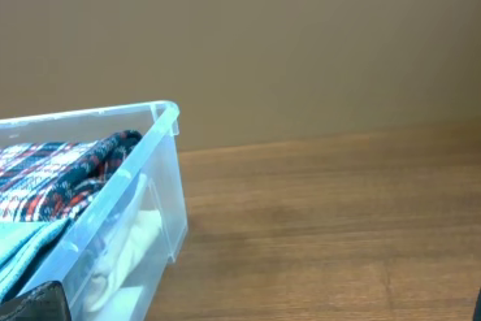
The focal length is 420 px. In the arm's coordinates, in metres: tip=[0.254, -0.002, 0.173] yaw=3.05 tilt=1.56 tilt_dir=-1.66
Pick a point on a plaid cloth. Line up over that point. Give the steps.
Plaid cloth: pixel (27, 182)
Going straight down, the gripper lands: below the picture
Offset right in the picture ≈ -0.206 m
Offset up in the picture ≈ 0.205 m
Picture right, in the arm's axes = (cos(yaw), sin(yaw)) = (cos(3.05), sin(3.05)) = (-0.996, 0.091)
Picture up, in the arm's axes = (-sin(yaw), cos(yaw)) = (-0.091, -0.996)
Move = offset right × picture right + offset up × picture up = -0.206 × (-0.996, 0.091) + 0.205 × (-0.091, -0.996) = (0.187, -0.223) m
Target = tip + move = (0.254, -0.002) + (0.187, -0.223) = (0.441, -0.225) m
Length of the move = √(0.187² + (-0.223)²) = 0.291 m
Lined up before the move (within 0.02 m)? 0.291 ≥ 0.02, so no
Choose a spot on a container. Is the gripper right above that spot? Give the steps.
Container: pixel (131, 226)
Going straight down, the gripper lands: below the picture
Offset right in the picture ≈ -0.127 m
Offset up in the picture ≈ 0.186 m
Picture right, in the arm's axes = (cos(yaw), sin(yaw)) = (cos(3.05), sin(3.05)) = (-0.996, 0.091)
Picture up, in the arm's axes = (-sin(yaw), cos(yaw)) = (-0.091, -0.996)
Move = offset right × picture right + offset up × picture up = -0.127 × (-0.996, 0.091) + 0.186 × (-0.091, -0.996) = (0.110, -0.197) m
Target = tip + move = (0.254, -0.002) + (0.110, -0.197) = (0.364, -0.199) m
Length of the move = √(0.110² + (-0.197)²) = 0.226 m
Lined up (within 0.02 m)? 0.226 ≥ 0.02, so no
